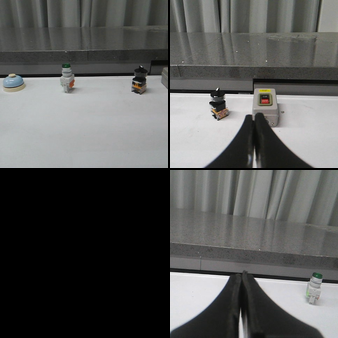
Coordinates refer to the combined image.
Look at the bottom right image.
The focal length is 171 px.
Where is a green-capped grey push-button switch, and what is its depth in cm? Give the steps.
Position in the image: (314, 288)
Opposite edges: (311, 303), (316, 272)
Span in pixels = √((316 − 311)² + (303 − 272)²) = 31 px
True span ≈ 8.4 cm
Distance from the camera = focal length × true span ÷ span in pixels = 171 × 8.4 ÷ 31 = 46.3 cm
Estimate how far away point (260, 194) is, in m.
1.09
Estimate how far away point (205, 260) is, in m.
0.53
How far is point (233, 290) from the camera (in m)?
0.10
